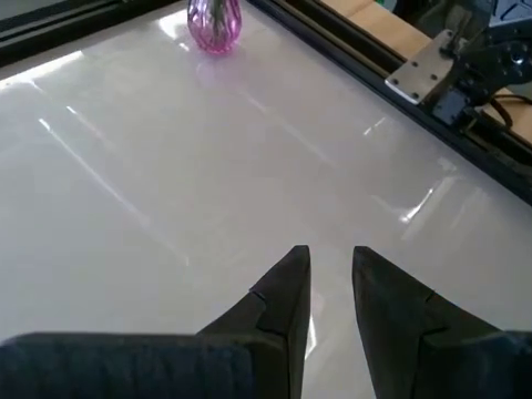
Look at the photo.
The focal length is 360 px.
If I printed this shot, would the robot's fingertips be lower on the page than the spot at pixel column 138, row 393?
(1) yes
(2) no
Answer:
2
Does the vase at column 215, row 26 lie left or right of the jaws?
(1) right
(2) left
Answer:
2
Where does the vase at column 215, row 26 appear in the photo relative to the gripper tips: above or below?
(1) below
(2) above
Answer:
2
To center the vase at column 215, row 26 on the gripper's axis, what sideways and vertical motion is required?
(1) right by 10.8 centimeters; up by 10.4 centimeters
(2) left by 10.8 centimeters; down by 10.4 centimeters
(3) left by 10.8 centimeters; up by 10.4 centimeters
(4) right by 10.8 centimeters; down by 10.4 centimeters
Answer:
3
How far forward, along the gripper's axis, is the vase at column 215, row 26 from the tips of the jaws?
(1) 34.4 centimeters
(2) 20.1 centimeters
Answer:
1
